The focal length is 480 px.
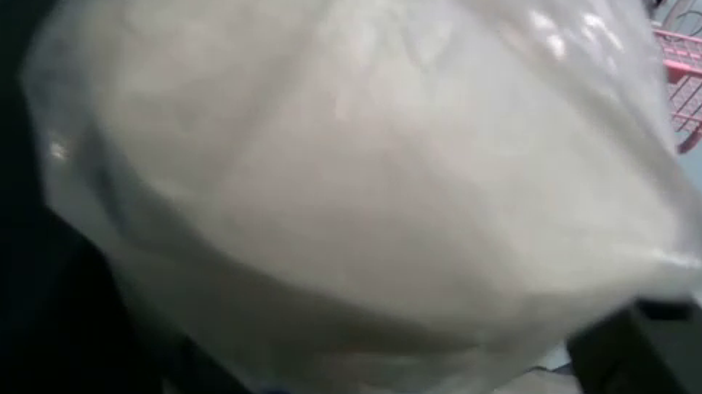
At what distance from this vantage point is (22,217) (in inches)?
8.91

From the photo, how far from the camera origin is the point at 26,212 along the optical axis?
22.8 cm

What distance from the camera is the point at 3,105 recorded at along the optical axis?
261mm

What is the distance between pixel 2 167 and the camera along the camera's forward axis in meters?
0.24

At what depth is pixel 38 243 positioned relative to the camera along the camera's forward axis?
220 millimetres

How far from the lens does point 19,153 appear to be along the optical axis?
246mm

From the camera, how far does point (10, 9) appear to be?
30.0 cm

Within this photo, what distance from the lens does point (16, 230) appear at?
22.2 cm
